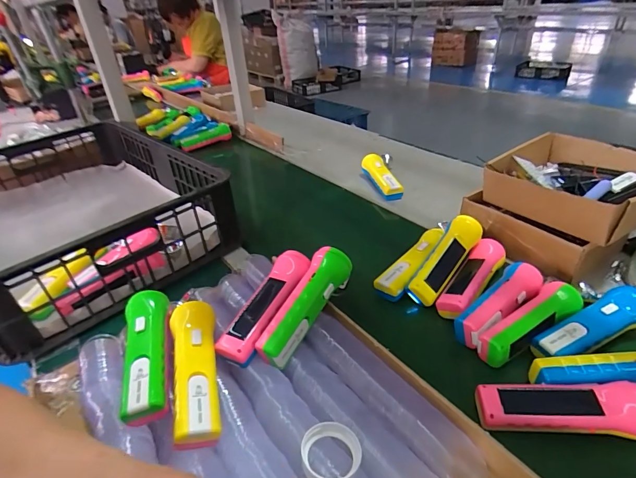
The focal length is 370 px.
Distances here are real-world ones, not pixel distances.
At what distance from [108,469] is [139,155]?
32.09 inches

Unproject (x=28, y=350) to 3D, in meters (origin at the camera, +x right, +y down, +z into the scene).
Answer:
(-0.395, 0.152, 0.506)

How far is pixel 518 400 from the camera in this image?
0.384m

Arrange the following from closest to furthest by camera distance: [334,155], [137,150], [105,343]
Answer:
1. [105,343]
2. [137,150]
3. [334,155]

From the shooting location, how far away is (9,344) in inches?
19.34

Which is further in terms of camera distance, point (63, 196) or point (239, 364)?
point (63, 196)

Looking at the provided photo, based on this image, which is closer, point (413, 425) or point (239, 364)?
point (413, 425)

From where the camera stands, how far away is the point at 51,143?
3.083ft

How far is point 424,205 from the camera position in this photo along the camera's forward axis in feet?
2.648

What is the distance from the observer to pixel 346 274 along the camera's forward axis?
1.573 ft

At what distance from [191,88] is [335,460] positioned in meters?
2.051

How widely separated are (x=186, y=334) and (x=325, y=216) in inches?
21.28

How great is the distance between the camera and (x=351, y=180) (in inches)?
36.71

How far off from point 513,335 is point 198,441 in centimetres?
36.5

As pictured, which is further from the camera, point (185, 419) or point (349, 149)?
point (349, 149)

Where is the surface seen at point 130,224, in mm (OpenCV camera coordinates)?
(-272, -21, 538)

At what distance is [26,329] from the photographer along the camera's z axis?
0.492 m

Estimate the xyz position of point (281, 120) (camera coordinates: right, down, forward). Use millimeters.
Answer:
(-131, -428, 1342)

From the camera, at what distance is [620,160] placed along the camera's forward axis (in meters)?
0.637

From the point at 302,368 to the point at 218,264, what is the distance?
1.023ft

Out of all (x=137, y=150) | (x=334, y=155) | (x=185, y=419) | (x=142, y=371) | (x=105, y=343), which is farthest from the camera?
(x=334, y=155)

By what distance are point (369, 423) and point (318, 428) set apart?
5.3 centimetres

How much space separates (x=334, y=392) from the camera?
39.4cm
